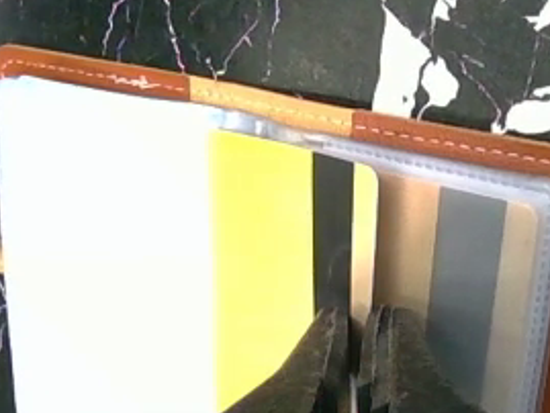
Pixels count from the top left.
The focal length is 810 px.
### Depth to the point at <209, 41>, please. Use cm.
17.5 cm

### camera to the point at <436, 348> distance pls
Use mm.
145 mm

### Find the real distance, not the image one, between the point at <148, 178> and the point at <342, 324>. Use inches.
2.5 in

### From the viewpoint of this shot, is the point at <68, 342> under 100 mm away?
No

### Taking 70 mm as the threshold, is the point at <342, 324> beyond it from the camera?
Yes

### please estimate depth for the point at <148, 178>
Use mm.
180 mm

